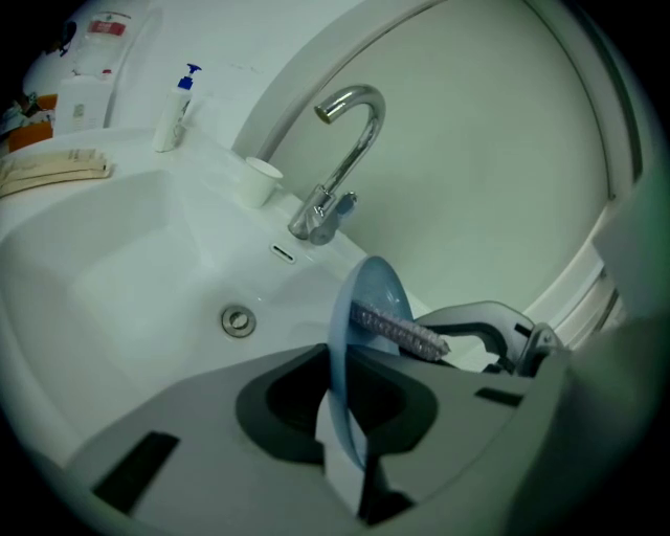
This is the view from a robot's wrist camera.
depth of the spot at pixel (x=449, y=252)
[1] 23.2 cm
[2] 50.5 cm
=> [2]
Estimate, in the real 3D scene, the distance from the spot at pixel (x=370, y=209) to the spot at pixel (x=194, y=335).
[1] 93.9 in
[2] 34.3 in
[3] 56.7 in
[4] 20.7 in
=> [4]
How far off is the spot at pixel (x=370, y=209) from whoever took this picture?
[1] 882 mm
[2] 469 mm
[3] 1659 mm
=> [2]
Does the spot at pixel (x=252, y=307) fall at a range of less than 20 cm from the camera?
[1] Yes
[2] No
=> [2]
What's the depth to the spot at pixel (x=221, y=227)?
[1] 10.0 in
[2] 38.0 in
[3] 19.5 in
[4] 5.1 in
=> [1]
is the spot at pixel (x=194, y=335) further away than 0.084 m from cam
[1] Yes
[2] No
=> [1]
